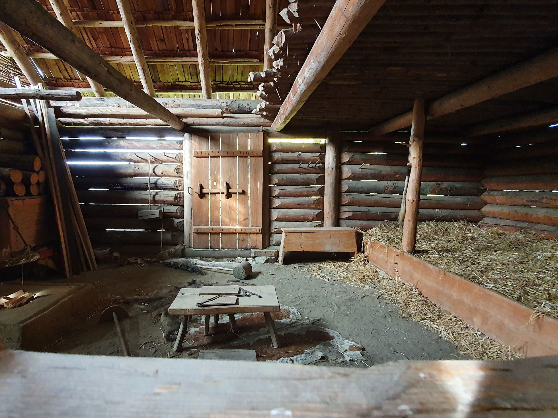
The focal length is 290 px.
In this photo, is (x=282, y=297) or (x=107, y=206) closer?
(x=282, y=297)

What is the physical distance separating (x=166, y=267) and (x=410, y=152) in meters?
4.98

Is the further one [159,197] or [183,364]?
[159,197]

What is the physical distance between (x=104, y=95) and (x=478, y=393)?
8.69 metres

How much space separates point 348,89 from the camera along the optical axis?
14.8ft

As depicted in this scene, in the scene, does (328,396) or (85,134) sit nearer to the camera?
(328,396)

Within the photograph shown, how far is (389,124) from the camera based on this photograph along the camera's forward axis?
6287mm

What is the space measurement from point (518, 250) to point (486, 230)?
4.81ft

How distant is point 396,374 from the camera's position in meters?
0.67

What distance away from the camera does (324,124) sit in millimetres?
6992

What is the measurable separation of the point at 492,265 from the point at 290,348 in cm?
297

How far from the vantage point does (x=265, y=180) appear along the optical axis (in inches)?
271

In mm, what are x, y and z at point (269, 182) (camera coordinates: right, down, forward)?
(-275, -633, 6994)

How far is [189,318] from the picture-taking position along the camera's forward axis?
349 cm

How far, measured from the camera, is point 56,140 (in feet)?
18.5

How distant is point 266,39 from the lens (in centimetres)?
614

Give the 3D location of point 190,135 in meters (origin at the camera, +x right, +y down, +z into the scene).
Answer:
(-2.07, -1.70, 6.59)

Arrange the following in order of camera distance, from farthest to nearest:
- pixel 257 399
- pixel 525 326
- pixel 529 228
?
pixel 529 228, pixel 525 326, pixel 257 399

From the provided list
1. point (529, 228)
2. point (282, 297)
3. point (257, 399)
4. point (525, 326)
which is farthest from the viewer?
point (529, 228)

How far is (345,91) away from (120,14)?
186 inches

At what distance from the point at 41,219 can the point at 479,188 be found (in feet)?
30.4

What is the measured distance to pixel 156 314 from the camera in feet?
12.6

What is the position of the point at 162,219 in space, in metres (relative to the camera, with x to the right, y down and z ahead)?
(-2.76, 0.25, 6.65)
